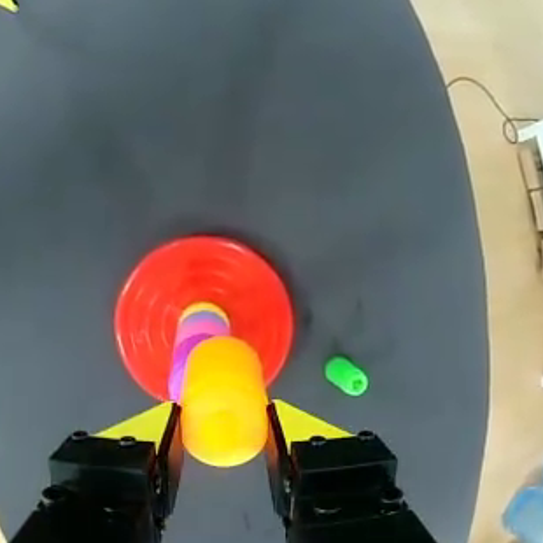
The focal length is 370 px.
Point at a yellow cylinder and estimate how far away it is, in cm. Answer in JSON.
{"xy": [225, 424], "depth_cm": 10.2}
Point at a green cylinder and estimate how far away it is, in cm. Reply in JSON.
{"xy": [345, 375], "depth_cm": 33.6}
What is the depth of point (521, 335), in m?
1.17
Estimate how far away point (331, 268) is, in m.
0.37
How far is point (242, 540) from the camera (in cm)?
36.2
